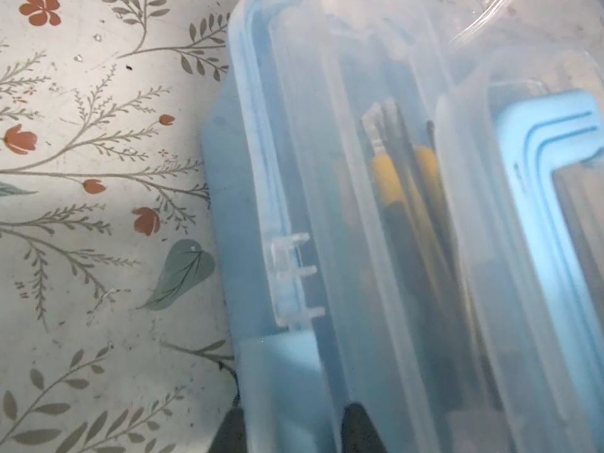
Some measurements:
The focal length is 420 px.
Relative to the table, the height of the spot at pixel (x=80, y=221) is 0 centimetres.
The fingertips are 8 centimetres off the table.
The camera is 18 centimetres above the table.
